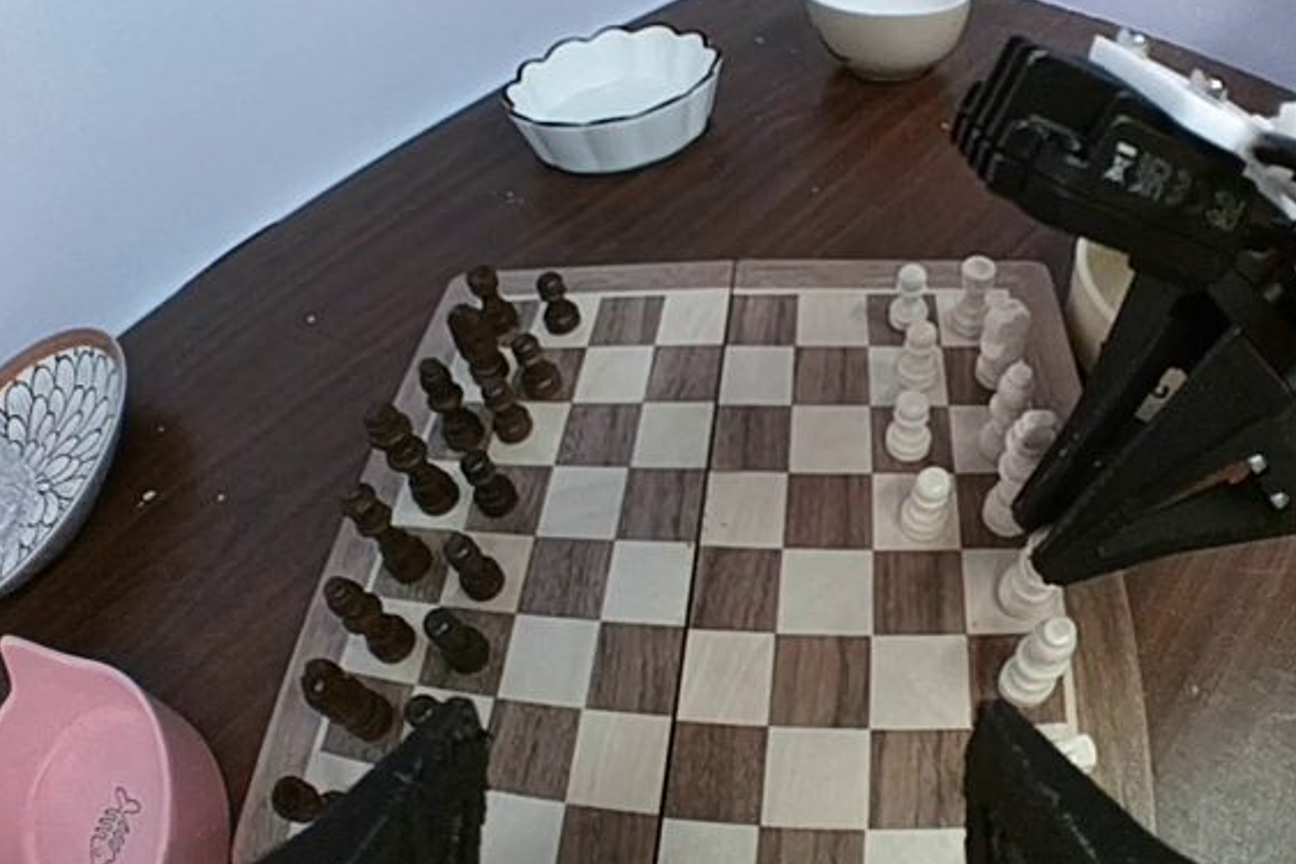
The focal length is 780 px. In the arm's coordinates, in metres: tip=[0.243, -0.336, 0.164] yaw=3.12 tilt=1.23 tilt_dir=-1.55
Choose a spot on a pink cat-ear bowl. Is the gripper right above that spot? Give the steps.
Pink cat-ear bowl: at (137, 763)
Going straight down, the gripper lands: below the picture
Offset right in the picture ~ -0.251 m
Offset up in the picture ~ 0.008 m
Picture right, in the arm's axes = (cos(yaw), sin(yaw)) = (cos(3.12), sin(3.12)) = (-1.000, 0.022)
Picture up, in the arm's axes = (-sin(yaw), cos(yaw)) = (-0.022, -1.000)
Move = offset right * picture right + offset up * picture up = -0.251 * (-1.000, 0.022) + 0.008 * (-0.022, -1.000) = (0.251, -0.014) m
Goal = tip + move = (0.243, -0.336) + (0.251, -0.014) = (0.494, -0.350) m
Length of the move = sqrt(0.251**2 + (-0.014)**2) = 0.251 m
Lined up (within 0.02 m)? 0.251 >= 0.02, so no
